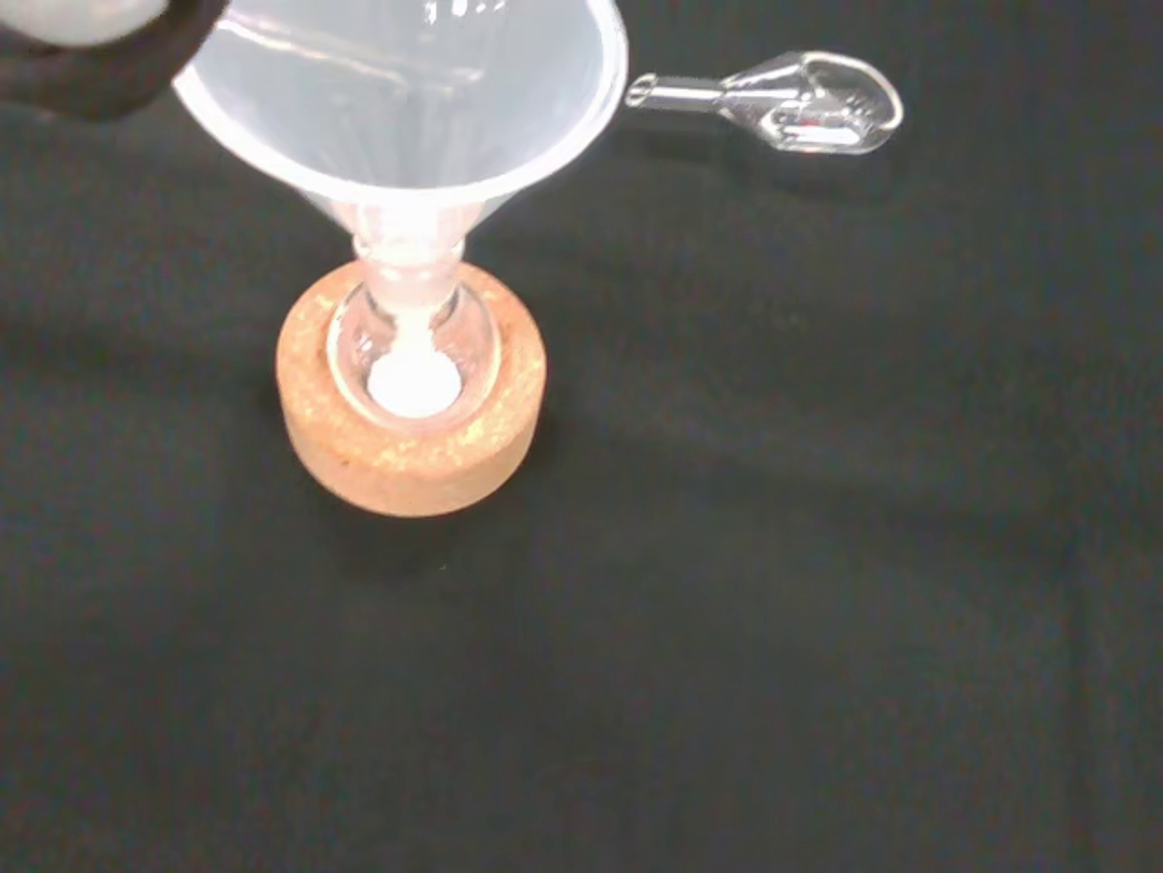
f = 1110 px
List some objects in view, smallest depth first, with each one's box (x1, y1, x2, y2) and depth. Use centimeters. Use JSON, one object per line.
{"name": "round-bottom glass flask", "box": [327, 240, 500, 435], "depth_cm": 31.1}
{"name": "small pear-shaped glass flask", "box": [625, 51, 905, 156], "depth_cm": 43.3}

